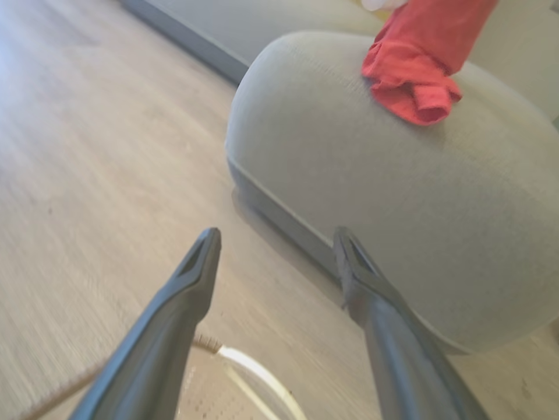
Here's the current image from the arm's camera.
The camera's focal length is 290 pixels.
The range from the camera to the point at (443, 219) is 356 mm.
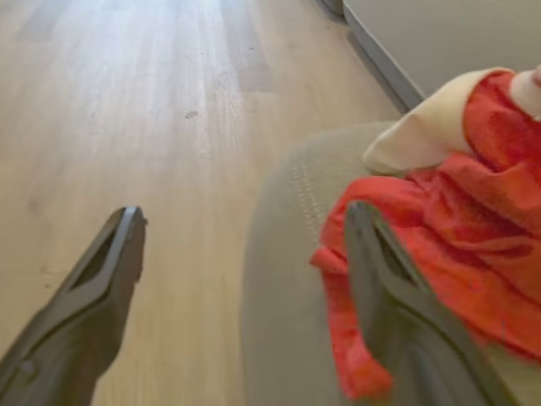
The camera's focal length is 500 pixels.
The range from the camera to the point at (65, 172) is 943 mm.
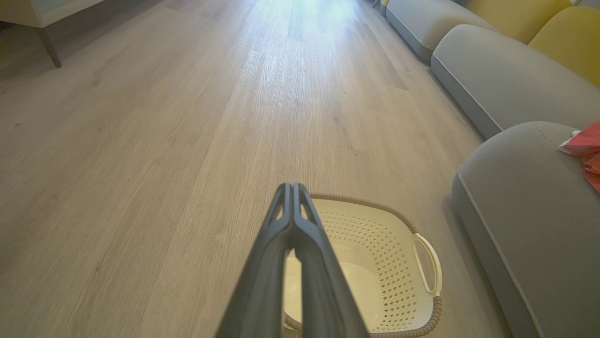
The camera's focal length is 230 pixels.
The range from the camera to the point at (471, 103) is 1197 mm.
